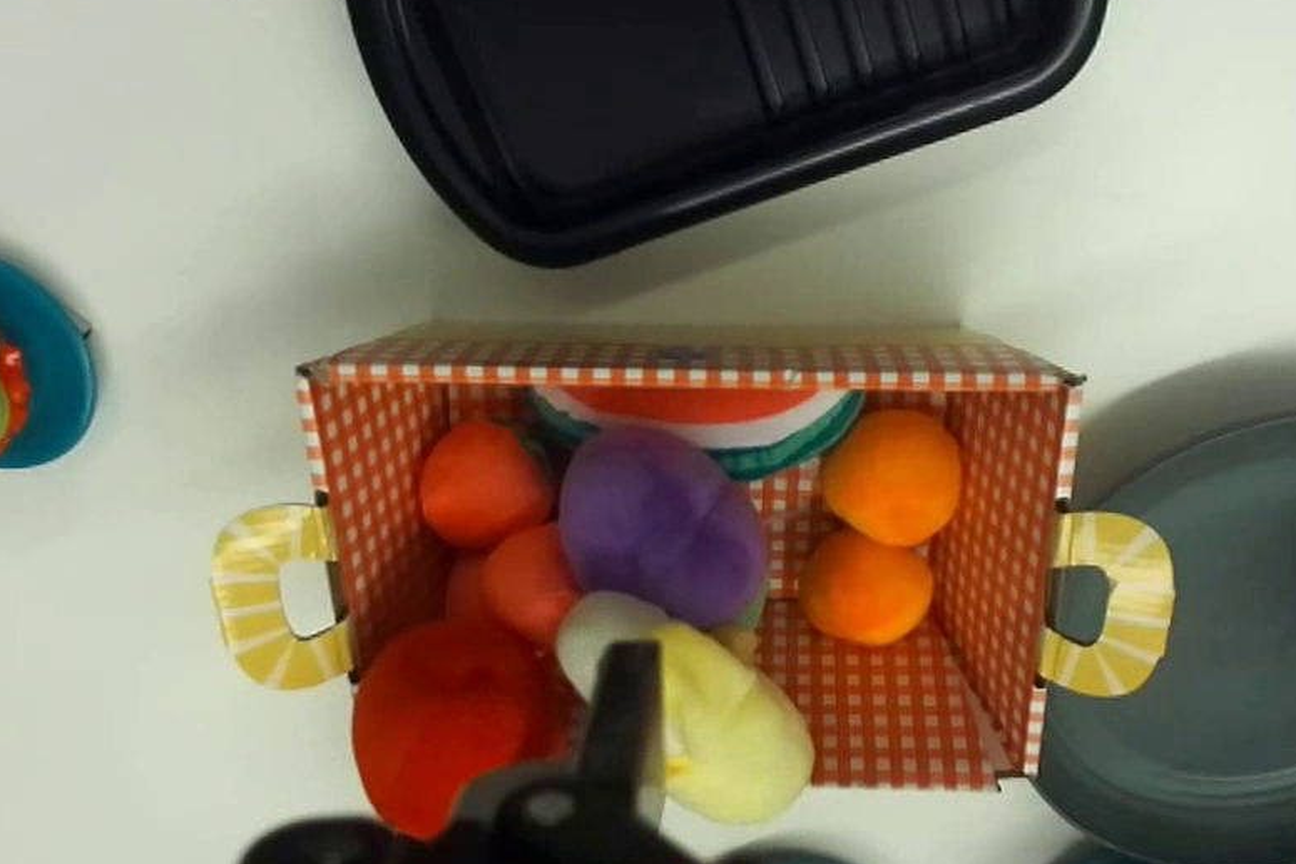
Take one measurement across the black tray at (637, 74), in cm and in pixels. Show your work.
Real size ≈ 23.5 cm
Edge pixels: (378, 94), (1051, 94)
Apparent size = 1051 - 378 = 673 px
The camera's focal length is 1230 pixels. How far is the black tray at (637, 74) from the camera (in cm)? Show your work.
Depth = focal length * real size / apparent size = 1230 * 23.5 / 673 = 42.9 cm
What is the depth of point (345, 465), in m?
0.435
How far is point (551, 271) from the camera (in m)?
0.489
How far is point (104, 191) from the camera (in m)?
0.476
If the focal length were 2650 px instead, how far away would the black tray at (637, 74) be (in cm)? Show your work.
Depth = focal length * real size / apparent size = 2650 * 23.5 / 673 = 92.5 cm
